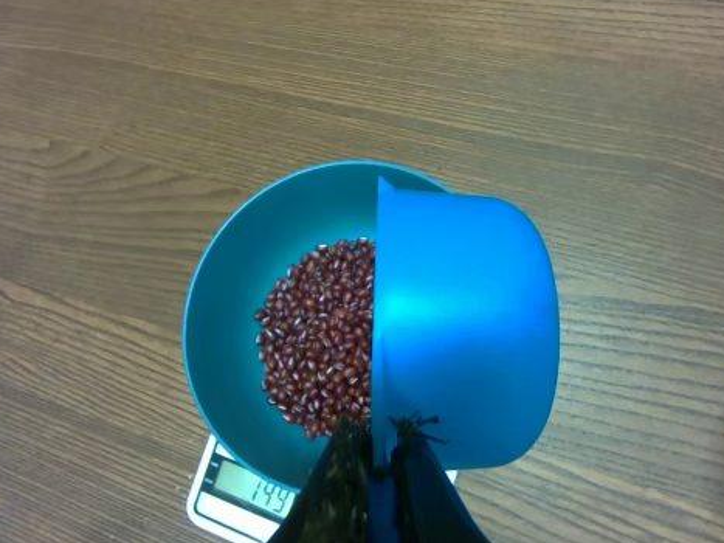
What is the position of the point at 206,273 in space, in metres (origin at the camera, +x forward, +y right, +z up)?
(0.271, -0.082, -0.001)

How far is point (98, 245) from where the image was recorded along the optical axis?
405 mm

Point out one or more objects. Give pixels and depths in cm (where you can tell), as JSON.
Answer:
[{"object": "small blue scoop", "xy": [461, 326]}, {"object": "bright-blue bowl", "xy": [225, 315], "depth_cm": 28.9}, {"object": "white scale", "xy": [236, 495], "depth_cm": 31.5}]

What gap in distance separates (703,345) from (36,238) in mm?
496

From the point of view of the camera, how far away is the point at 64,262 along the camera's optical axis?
1.329 feet

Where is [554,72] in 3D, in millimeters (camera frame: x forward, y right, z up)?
(383, 151, 156)

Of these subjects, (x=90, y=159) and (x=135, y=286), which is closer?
(x=135, y=286)

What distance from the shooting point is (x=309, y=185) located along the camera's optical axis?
0.282 metres

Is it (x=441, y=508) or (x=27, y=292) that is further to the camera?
(x=27, y=292)

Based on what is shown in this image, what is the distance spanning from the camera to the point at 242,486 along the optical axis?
316mm

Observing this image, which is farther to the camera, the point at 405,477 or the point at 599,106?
the point at 599,106

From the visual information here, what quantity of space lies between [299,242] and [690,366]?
0.258m

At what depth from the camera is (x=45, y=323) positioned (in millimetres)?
392

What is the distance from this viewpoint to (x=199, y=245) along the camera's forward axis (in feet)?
1.279

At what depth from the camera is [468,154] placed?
374 millimetres

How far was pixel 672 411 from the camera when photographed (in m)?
0.299

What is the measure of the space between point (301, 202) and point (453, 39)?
0.723ft

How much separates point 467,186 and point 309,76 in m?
0.166
